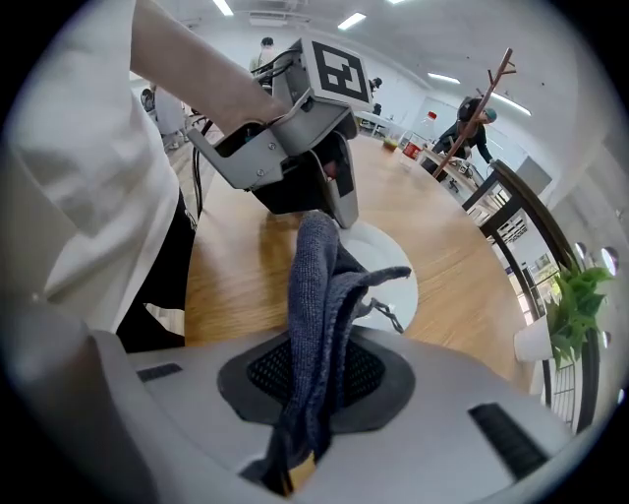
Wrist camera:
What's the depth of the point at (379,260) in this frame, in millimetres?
Approximately 182 mm.
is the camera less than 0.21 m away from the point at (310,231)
Yes.
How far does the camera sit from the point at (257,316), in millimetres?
Close to 122 mm.
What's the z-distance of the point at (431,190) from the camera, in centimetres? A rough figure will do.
It's 41 cm away.
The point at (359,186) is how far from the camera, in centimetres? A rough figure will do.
29 cm or so.
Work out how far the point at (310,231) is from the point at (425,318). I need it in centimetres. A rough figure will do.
The distance is about 18 cm.
